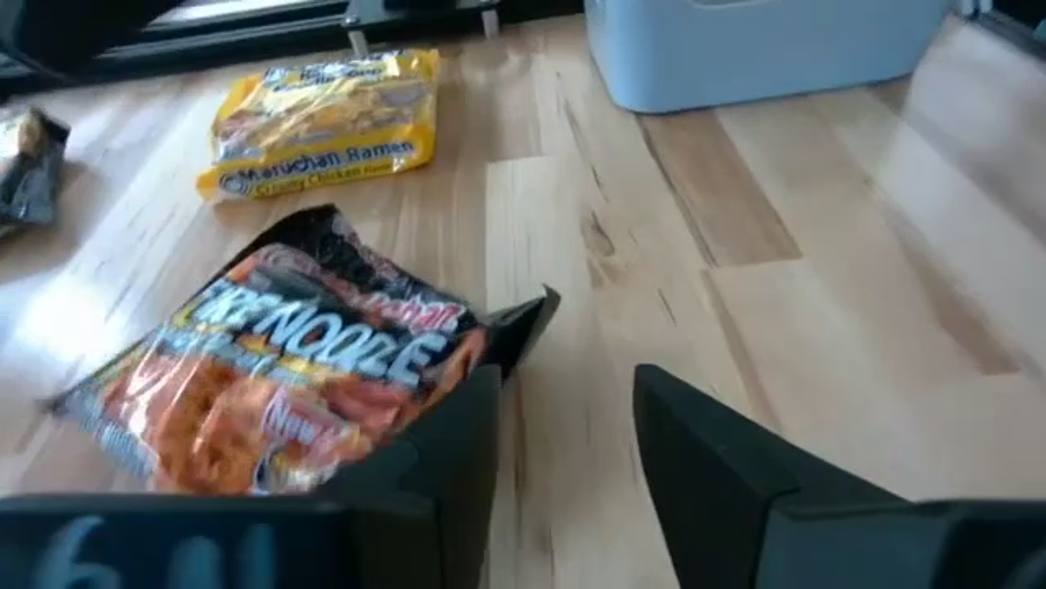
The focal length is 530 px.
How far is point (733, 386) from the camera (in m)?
0.180
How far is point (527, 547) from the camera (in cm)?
15.2
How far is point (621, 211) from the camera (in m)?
0.252
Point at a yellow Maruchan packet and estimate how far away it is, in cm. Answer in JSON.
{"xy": [321, 123], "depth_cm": 28.3}
